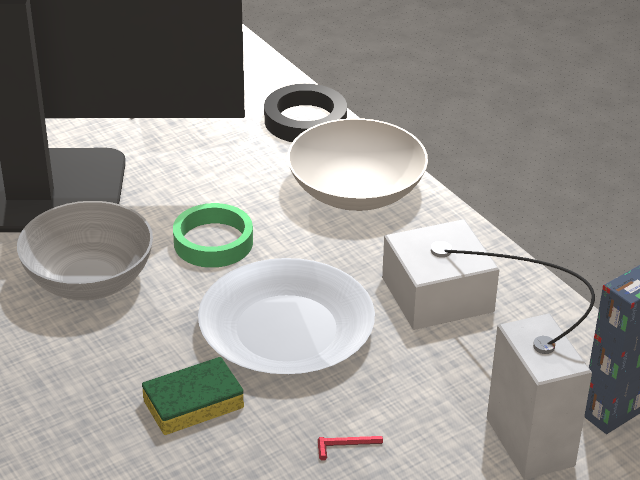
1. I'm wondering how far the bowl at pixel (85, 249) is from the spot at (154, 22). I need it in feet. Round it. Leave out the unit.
1
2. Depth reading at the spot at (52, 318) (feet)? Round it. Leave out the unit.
5
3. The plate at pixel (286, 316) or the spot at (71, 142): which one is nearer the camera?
plate at pixel (286, 316)
